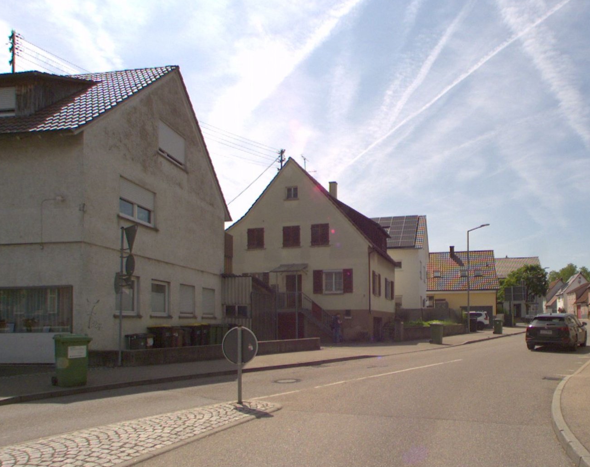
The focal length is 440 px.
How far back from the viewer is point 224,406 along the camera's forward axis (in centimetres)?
668

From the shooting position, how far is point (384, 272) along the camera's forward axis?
93.8ft

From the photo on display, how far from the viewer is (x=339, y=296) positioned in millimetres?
24560

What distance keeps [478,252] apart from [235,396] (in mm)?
46351

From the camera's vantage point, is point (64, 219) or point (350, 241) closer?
point (64, 219)

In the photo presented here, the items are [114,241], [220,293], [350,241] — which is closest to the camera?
[114,241]

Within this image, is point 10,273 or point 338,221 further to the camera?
point 338,221

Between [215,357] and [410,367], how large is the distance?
20.6ft

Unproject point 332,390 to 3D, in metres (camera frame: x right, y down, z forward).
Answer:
(0.75, 3.00, 8.24)

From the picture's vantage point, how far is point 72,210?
13470mm

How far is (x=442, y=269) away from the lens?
47759 mm

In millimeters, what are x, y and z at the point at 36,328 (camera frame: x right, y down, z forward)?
(-7256, 2761, 13607)

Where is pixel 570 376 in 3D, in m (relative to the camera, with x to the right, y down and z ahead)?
(6.02, 2.99, 8.52)

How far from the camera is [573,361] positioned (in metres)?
12.0

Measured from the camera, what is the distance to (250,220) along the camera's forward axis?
27517 mm

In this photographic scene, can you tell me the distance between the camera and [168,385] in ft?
33.2

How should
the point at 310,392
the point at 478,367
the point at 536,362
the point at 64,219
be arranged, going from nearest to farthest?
the point at 310,392 → the point at 478,367 → the point at 536,362 → the point at 64,219

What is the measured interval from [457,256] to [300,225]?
29326mm

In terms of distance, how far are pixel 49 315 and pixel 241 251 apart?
14364 mm

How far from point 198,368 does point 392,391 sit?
6.11m

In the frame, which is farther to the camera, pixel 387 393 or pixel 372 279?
pixel 372 279

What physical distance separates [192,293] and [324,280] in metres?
8.53

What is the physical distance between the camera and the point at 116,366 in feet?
40.1
